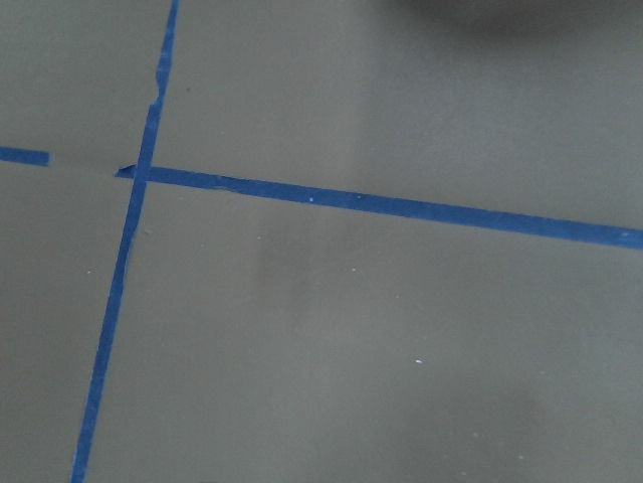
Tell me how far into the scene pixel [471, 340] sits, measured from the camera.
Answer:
245 mm
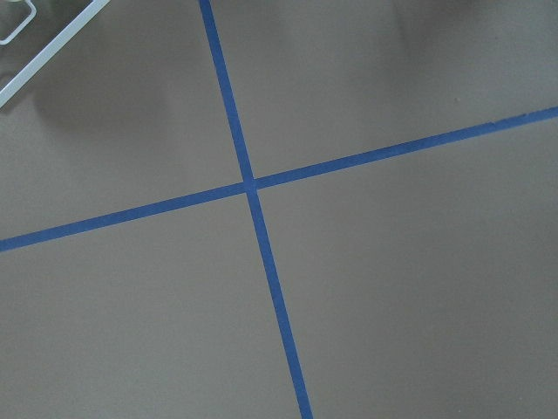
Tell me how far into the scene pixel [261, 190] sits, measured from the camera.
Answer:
365 mm
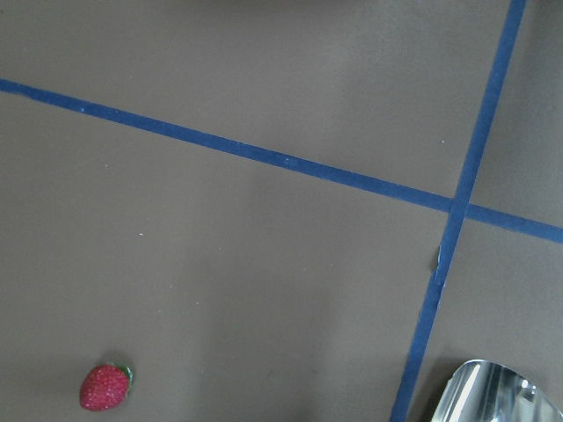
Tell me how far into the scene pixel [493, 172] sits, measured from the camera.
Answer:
275 mm
